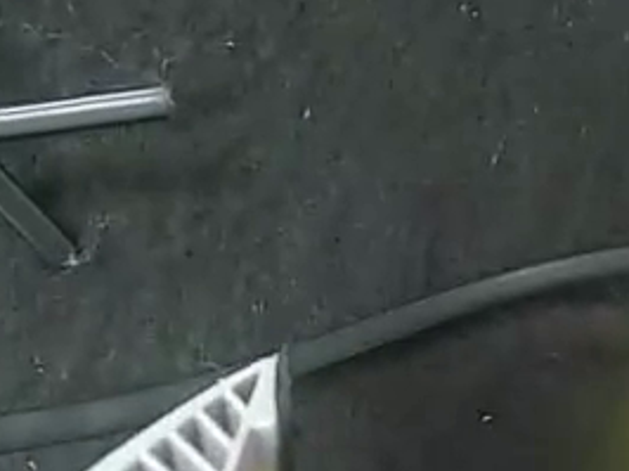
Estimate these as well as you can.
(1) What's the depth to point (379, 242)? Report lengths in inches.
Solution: I'd estimate 6.8 in.
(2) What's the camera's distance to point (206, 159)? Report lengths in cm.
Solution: Depth: 17.6 cm.
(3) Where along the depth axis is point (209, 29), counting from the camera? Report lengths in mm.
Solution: About 184 mm.
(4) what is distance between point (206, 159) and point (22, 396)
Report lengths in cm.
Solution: Looks like 4.6 cm.
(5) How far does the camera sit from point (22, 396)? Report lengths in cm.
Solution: The depth is 16.5 cm.
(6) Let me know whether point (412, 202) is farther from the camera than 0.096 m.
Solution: yes
